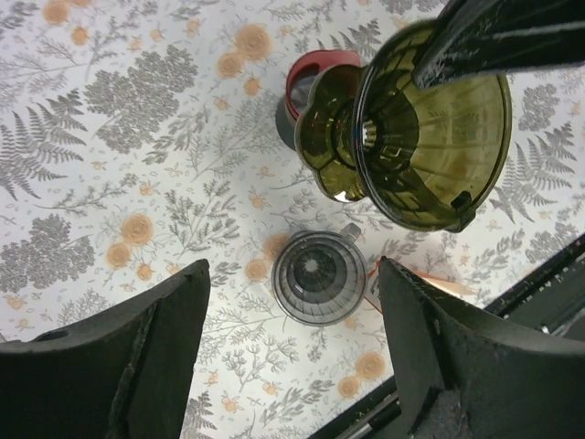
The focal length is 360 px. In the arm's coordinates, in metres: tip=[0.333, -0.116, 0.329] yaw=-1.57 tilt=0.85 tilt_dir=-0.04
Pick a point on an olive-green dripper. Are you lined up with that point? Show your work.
Olive-green dripper: at (421, 151)
Spot straight below the gripper: (286, 232)
Gap right in the image ≈ 0.088 m
Gap up in the image ≈ 0.064 m
Image right, in the arm's axes = (cos(yaw), sin(yaw)) = (cos(-1.57), sin(-1.57)) = (0.001, -1.000)
Image up, in the arm's axes = (-sin(yaw), cos(yaw)) = (1.000, 0.001)
Move = gap right * image right + gap up * image up = 0.088 * (0.001, -1.000) + 0.064 * (1.000, 0.001) = (0.064, -0.088) m
Target = tip + move = (0.333, -0.116) + (0.064, -0.088) = (0.397, -0.204) m
Length of the move = sqrt(0.064^2 + (-0.088)^2) = 0.109 m
Lined up (within 0.02 m)? 0.109 >= 0.02, so no
